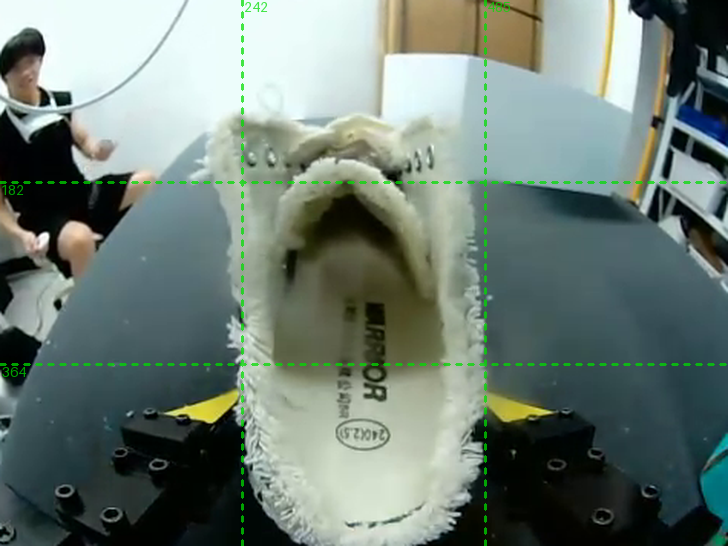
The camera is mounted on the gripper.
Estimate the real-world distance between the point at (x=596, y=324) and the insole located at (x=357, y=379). about 16.4 cm
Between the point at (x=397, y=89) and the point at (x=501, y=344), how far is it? about 49.6 cm
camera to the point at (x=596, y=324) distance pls about 17.0 cm
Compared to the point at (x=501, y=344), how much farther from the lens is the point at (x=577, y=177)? about 20.2 cm
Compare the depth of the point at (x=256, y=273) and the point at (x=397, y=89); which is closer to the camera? the point at (x=256, y=273)
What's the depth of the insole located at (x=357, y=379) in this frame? about 11.4 cm
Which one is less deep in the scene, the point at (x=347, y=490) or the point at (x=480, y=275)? the point at (x=347, y=490)
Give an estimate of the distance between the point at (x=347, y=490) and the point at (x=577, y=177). about 45.1 cm
